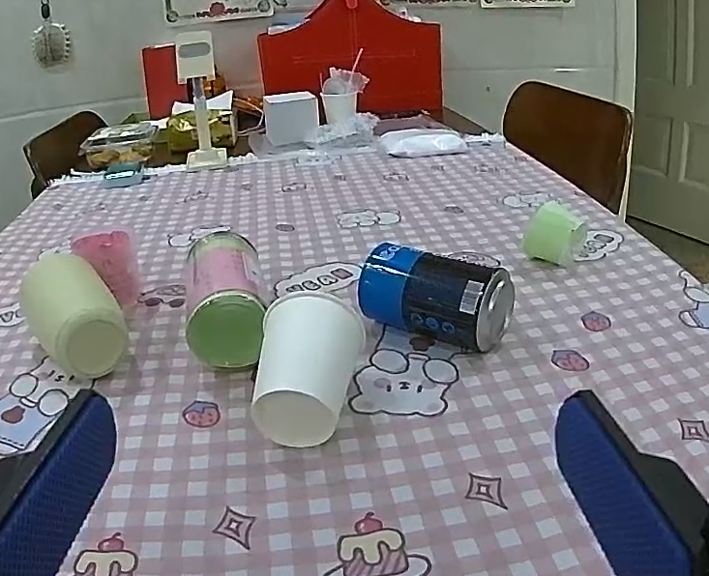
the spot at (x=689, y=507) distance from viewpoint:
80 mm
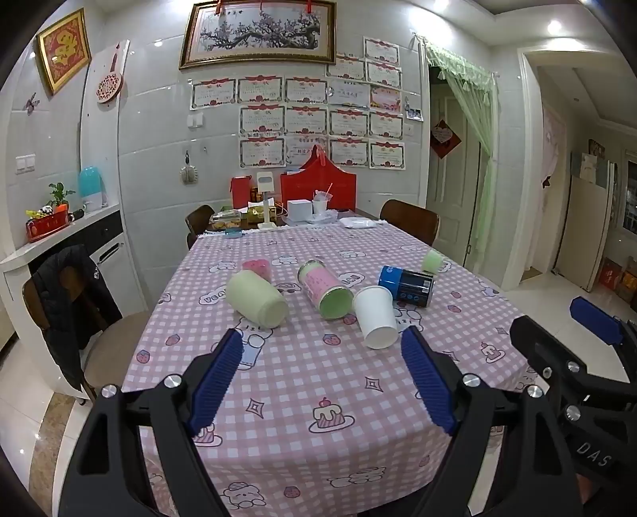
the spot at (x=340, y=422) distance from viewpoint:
247 mm
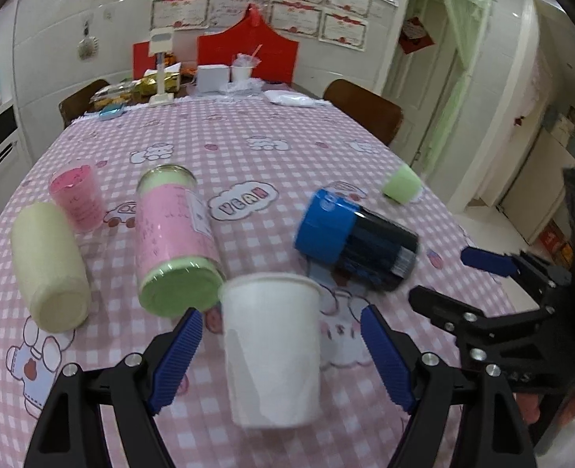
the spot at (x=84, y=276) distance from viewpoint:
143 mm
